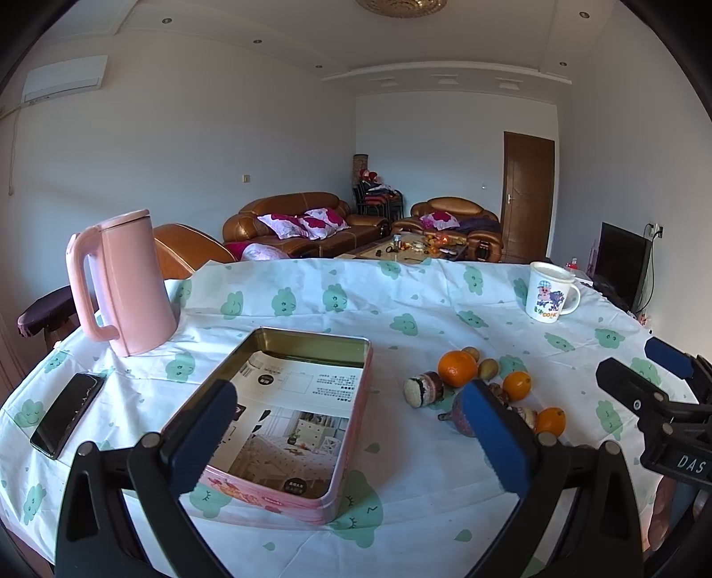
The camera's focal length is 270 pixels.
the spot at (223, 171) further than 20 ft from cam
no

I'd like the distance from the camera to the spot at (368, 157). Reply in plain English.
The spot at (368, 157) has a depth from the camera of 14.3 ft.

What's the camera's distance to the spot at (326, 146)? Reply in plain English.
The spot at (326, 146) sits 12.0 ft from the camera.

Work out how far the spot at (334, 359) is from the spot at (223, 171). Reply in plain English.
The actual distance between the spot at (334, 359) and the spot at (223, 171) is close to 9.2 ft.

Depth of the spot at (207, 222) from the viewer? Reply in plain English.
The picture puts the spot at (207, 222) at a depth of 7.8 ft.

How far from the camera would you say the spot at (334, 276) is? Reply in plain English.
Seen from the camera, the spot at (334, 276) lies at a depth of 1.7 ft.

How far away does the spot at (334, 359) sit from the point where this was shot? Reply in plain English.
Looking through the camera, the spot at (334, 359) is about 1.1 ft away.

